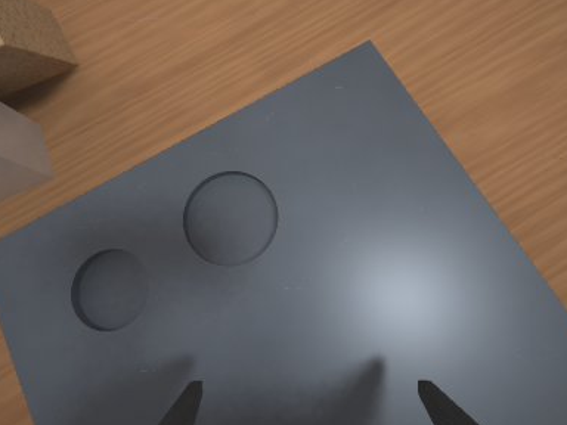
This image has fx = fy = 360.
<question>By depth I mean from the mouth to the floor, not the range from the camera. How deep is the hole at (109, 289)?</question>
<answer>Around 0.6 centimetres</answer>
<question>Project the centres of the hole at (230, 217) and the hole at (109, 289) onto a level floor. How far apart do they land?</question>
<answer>Around 6.2 centimetres</answer>
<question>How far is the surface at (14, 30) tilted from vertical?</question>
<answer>Around 0 deg</answer>
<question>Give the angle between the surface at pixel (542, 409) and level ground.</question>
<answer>Around 0 deg</answer>
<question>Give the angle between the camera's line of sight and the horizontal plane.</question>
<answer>Around 80 deg</answer>
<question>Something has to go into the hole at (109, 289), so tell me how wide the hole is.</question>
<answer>Around 3.6 centimetres</answer>
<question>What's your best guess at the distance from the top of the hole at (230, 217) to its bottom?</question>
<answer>Around 0.6 centimetres</answer>
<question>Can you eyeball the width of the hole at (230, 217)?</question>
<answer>Around 4.4 centimetres</answer>
